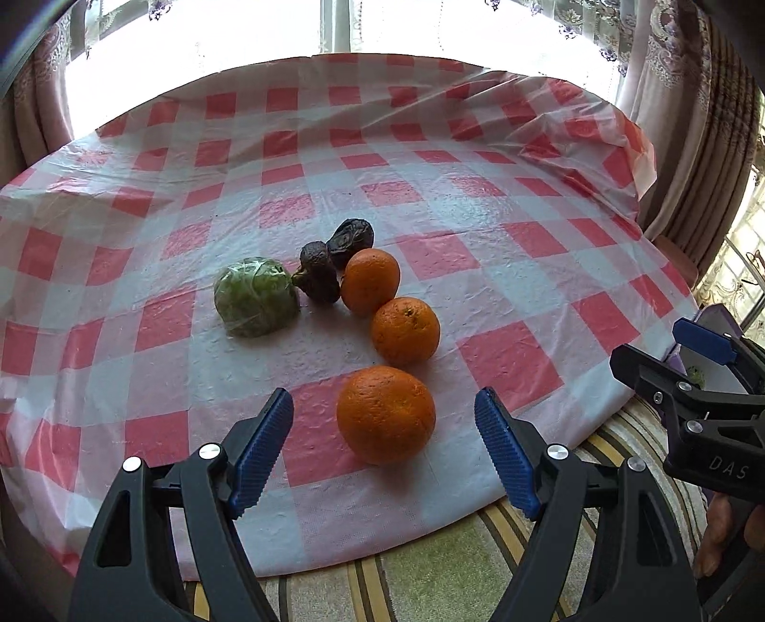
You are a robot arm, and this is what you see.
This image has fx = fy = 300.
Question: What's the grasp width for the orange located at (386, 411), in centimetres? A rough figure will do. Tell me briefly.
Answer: About 4 cm.

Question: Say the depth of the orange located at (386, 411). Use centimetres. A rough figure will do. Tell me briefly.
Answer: Roughly 11 cm from the viewpoint.

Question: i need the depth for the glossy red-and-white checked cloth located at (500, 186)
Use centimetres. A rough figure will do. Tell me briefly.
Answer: Maybe 34 cm.

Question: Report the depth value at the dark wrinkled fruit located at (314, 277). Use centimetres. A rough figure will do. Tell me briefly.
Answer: 17 cm.

